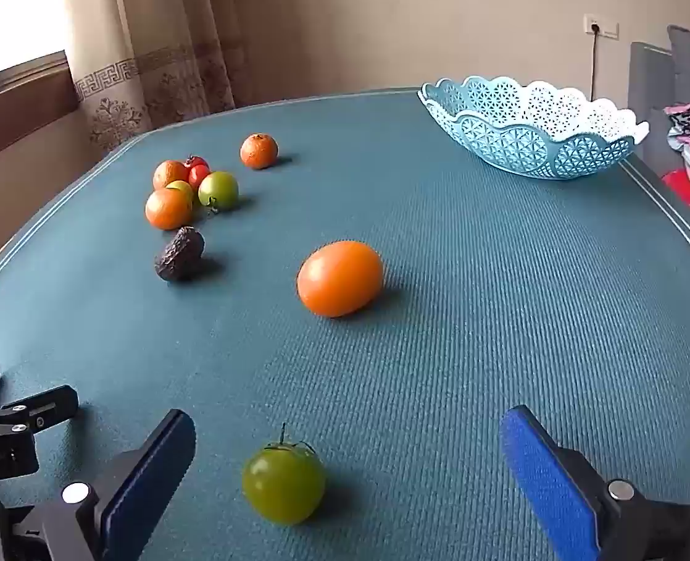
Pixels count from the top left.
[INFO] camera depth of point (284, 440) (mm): 146
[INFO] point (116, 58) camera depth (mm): 630
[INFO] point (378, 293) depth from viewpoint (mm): 208
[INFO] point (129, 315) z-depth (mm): 224
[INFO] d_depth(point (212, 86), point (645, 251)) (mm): 927
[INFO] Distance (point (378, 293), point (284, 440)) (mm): 96
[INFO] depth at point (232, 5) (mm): 1210
